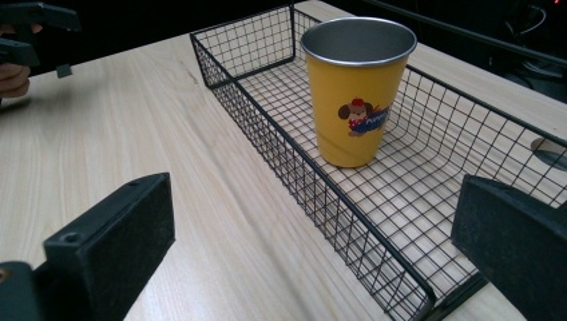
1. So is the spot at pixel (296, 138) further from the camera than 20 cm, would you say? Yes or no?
Yes.
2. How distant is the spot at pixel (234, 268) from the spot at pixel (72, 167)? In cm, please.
Roughly 22.9 cm in a straight line.
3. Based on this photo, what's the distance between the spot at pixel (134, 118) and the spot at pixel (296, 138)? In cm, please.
I get 21.7 cm.
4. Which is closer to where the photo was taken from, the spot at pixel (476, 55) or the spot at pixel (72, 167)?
Closer: the spot at pixel (72, 167)
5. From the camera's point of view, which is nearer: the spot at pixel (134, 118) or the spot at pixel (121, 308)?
The closer one is the spot at pixel (121, 308).
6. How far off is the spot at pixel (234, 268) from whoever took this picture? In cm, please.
Roughly 22.1 cm.
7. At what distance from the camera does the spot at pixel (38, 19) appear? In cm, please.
It's 37.1 cm away.
